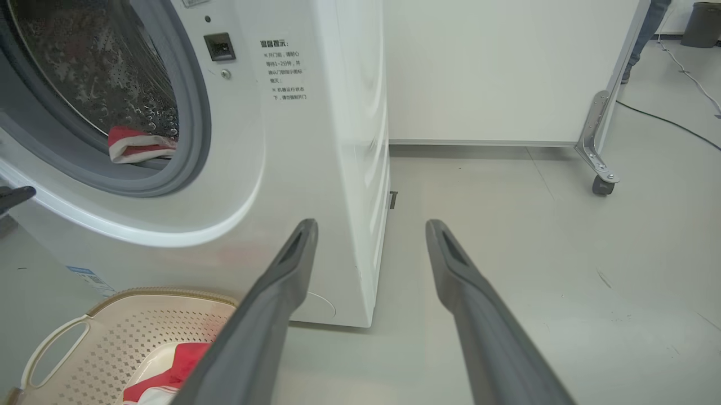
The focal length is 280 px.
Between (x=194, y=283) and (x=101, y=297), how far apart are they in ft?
1.169

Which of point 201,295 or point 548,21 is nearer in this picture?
point 201,295

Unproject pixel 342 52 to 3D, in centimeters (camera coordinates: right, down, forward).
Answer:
(-1.5, -14.9, 24.4)

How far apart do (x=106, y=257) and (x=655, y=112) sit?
1.798 meters

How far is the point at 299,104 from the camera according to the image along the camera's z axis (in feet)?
0.763

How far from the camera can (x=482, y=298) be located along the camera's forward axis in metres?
0.080

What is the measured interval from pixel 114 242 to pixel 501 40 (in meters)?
0.887

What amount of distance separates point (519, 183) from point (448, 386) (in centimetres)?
62.5

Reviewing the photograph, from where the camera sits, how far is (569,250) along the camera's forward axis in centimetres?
60.4

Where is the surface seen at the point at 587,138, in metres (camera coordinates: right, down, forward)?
(0.655, -0.239, 0.778)

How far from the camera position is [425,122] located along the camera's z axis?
0.835 meters

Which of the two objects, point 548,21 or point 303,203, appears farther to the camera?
point 548,21

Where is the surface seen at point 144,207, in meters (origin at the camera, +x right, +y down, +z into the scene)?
(-0.292, -0.020, 0.374)

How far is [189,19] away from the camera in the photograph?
0.706 feet

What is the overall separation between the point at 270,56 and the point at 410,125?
69.6 centimetres

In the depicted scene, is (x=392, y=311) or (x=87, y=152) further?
(x=392, y=311)

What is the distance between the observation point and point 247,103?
0.254 m

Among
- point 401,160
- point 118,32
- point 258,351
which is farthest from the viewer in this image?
point 401,160

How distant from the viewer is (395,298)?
0.552 metres

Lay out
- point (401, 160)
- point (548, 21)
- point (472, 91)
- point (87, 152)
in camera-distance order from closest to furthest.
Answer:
point (87, 152) < point (548, 21) < point (472, 91) < point (401, 160)

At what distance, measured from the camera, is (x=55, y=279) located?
670 millimetres

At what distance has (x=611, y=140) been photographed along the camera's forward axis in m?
0.935

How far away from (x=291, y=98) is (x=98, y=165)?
1.070 feet
